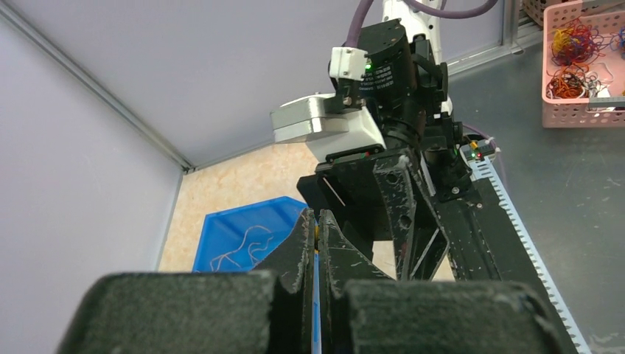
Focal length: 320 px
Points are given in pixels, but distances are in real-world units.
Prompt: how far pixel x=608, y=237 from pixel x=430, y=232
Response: about 43.6 cm

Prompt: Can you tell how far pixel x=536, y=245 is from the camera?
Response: about 51.6 cm

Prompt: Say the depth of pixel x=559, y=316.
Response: about 44.8 cm

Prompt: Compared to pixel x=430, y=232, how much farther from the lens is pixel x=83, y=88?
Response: about 57.0 cm

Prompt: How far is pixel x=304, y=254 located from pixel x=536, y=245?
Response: about 56.1 cm

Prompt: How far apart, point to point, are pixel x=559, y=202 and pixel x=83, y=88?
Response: about 109.0 cm

